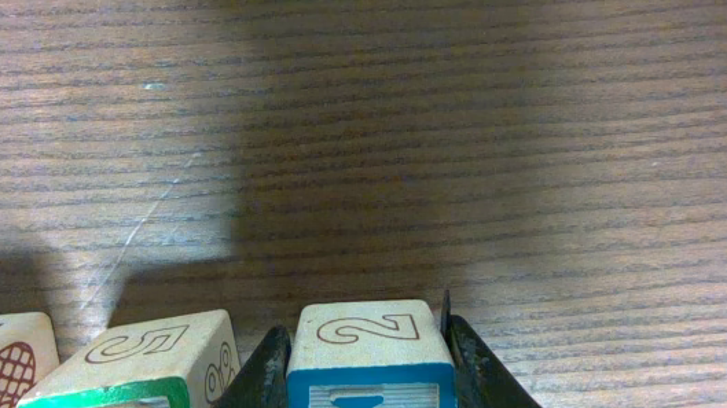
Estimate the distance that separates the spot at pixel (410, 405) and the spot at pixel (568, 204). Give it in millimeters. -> About 61 mm apart.
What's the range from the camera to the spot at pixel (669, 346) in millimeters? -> Somewhere near 111 mm.
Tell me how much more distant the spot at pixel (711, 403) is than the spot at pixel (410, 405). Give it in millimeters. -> 42 mm more distance.
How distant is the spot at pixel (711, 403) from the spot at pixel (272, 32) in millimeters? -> Roughly 141 mm in a straight line.
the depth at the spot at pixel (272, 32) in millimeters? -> Looks like 96 mm.
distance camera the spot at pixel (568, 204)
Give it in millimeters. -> Looks like 105 mm.
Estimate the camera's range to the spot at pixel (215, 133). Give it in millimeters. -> I'd estimate 98 mm.
